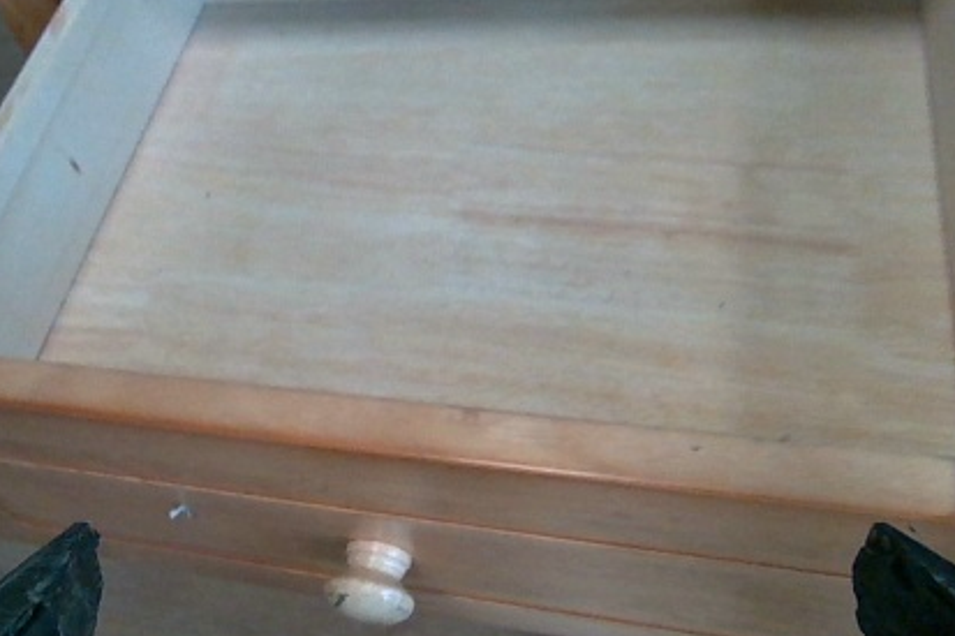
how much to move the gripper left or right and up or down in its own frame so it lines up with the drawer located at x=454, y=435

0.007 m to the right and 0.049 m down

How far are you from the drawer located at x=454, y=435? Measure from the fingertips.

0.101 m

